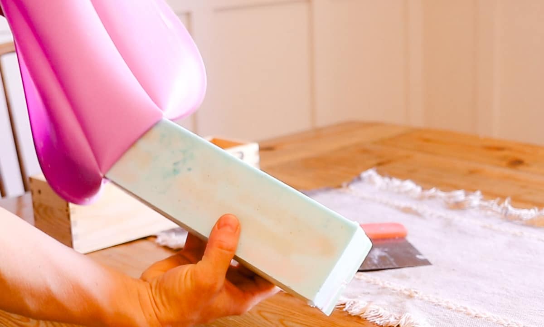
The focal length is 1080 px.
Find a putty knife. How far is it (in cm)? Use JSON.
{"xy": [390, 248], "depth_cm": 118.4}
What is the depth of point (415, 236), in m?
1.231
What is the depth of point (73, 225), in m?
1.210
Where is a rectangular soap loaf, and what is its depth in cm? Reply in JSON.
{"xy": [258, 207], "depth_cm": 93.2}
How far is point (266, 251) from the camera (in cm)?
92.3
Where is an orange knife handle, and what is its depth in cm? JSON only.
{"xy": [384, 231], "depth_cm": 121.4}
